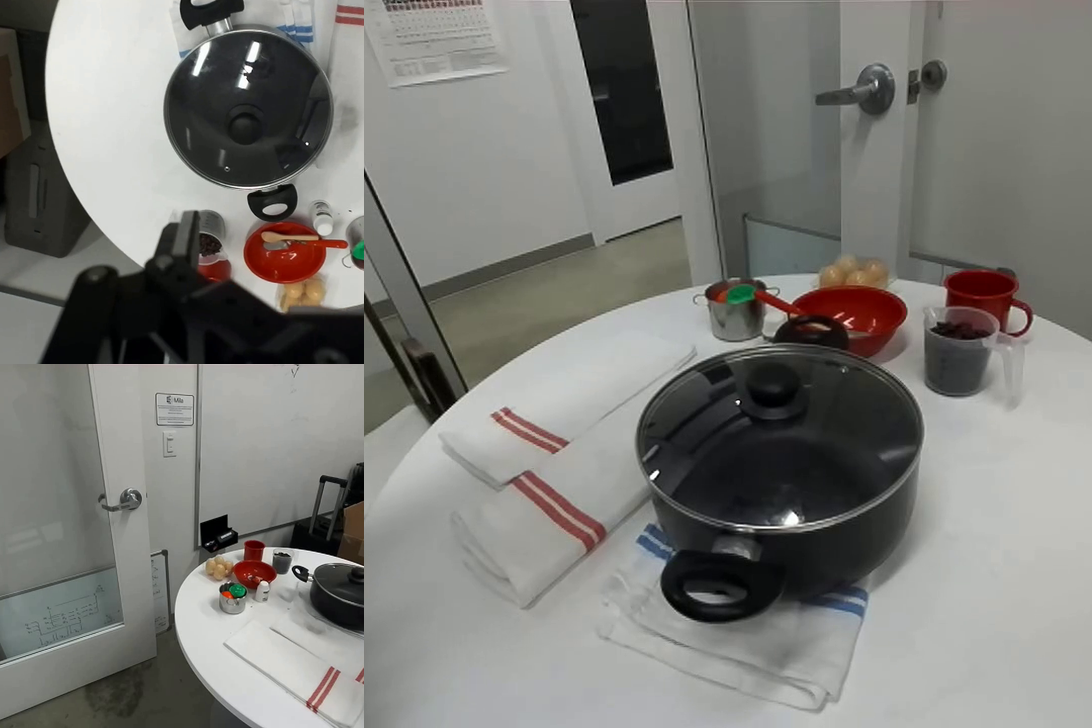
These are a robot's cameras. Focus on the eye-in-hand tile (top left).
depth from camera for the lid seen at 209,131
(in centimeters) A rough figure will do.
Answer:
about 56 cm
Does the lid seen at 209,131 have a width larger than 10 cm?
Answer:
yep
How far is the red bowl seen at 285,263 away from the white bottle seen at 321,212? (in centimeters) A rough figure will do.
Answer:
about 16 cm
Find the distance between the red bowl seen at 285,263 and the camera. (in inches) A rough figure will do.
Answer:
about 32 in
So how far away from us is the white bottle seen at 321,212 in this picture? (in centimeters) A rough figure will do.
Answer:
about 72 cm
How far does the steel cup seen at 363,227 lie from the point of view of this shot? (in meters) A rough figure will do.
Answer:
about 0.74 m
